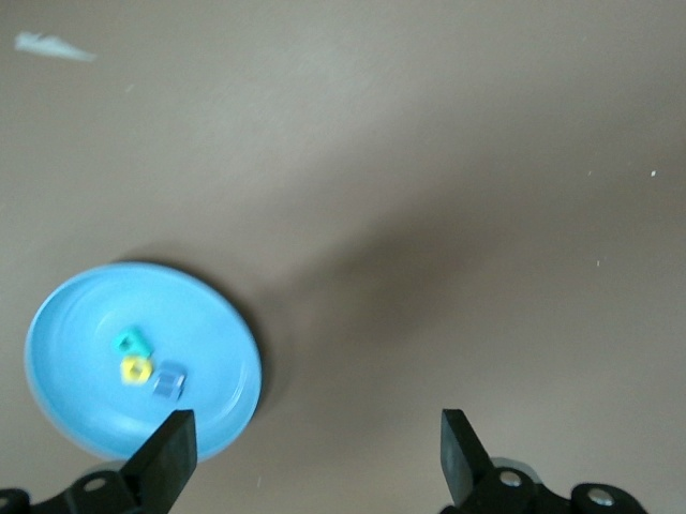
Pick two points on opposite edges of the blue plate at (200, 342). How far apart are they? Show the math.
True size ~ 19.7 cm
Opposite edges: (26, 359), (259, 361)
Apparent size = sqrt((259 - 26)**2 + (361 - 359)**2) = 233 px
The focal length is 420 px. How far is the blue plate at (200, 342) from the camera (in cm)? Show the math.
Distance = focal length * true size / apparent size = 420 * 19.7 / 233 = 35.5 cm
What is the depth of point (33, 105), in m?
0.314
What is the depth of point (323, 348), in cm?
38.1
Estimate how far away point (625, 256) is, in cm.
36.1
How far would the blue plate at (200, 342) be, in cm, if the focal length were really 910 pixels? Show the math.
Distance = focal length * true size / apparent size = 910 * 19.7 / 233 = 76.9 cm
